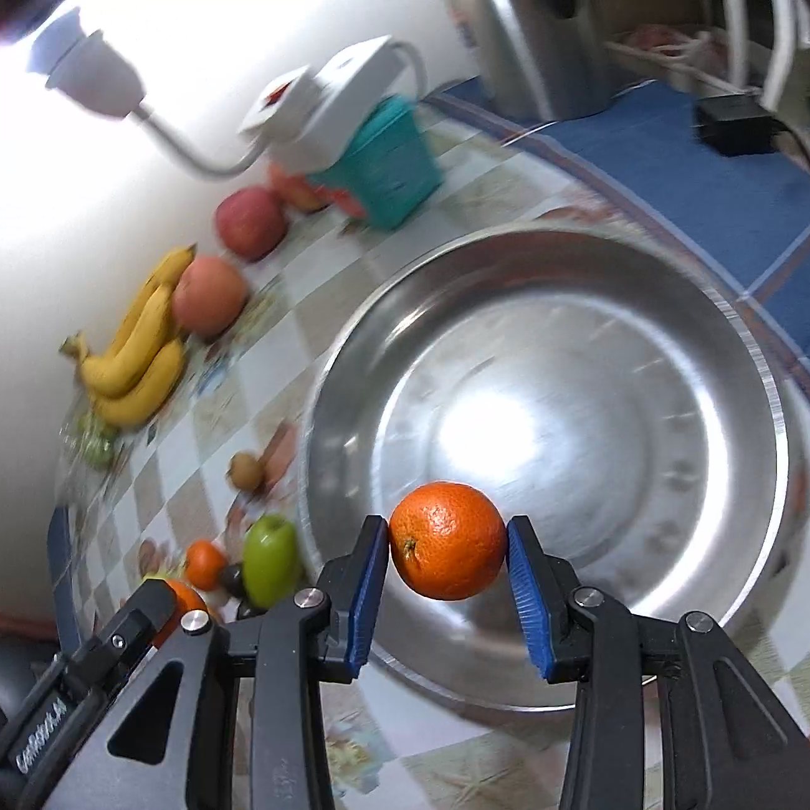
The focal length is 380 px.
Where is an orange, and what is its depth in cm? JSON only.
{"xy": [446, 529], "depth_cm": 11.1}
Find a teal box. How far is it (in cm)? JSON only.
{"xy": [384, 176], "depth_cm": 21.8}
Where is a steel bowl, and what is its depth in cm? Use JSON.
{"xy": [571, 375], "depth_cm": 18.5}
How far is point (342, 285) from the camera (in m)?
0.261
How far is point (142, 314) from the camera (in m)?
0.274
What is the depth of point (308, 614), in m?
0.072
